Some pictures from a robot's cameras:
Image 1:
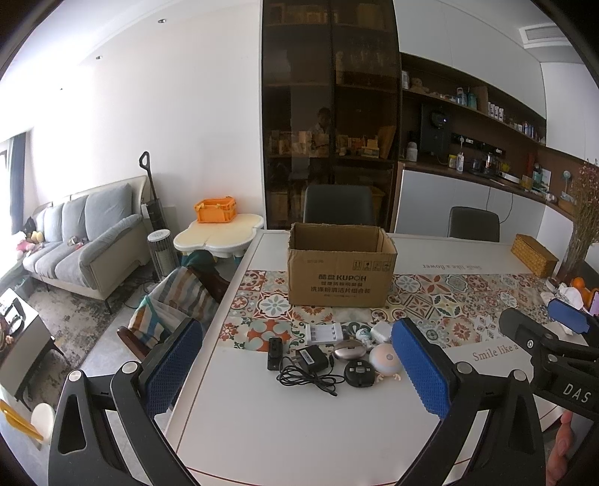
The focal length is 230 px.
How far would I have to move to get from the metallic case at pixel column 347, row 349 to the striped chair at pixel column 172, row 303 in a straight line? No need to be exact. approx. 0.42 m
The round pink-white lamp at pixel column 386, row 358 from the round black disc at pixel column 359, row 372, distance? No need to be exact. approx. 0.06 m
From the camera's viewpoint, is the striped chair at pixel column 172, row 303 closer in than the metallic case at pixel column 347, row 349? no
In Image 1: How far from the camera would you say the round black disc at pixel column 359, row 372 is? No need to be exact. approx. 0.35 m
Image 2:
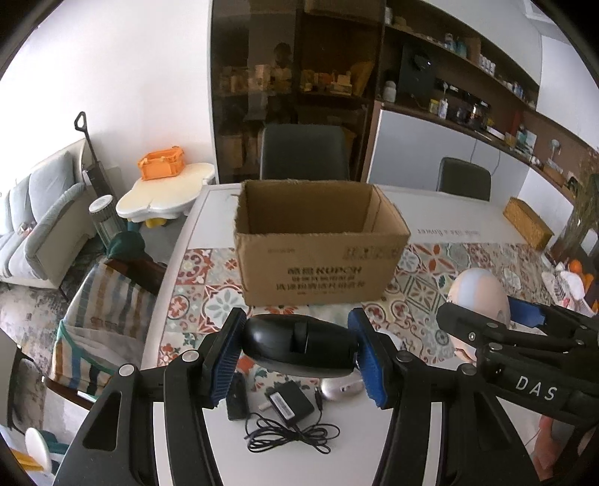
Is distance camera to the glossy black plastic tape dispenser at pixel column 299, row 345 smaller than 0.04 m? no
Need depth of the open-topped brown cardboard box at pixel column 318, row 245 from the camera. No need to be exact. approx. 0.28 m
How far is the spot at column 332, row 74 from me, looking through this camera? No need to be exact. approx. 1.03 m
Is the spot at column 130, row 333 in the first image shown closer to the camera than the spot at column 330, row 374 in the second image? no
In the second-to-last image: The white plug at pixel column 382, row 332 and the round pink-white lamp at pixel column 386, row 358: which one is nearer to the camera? the round pink-white lamp
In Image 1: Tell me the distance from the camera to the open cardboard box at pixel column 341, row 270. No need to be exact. approx. 0.48 m
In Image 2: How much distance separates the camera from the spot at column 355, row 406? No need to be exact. approx. 0.26 m
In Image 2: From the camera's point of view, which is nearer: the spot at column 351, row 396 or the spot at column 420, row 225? the spot at column 351, row 396
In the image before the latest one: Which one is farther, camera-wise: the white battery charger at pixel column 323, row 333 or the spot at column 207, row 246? the spot at column 207, row 246
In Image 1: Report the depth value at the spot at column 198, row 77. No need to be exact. approx. 1.33 m
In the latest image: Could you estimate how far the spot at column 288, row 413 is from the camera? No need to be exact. approx. 0.23 m
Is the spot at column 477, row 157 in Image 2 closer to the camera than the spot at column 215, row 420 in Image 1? no
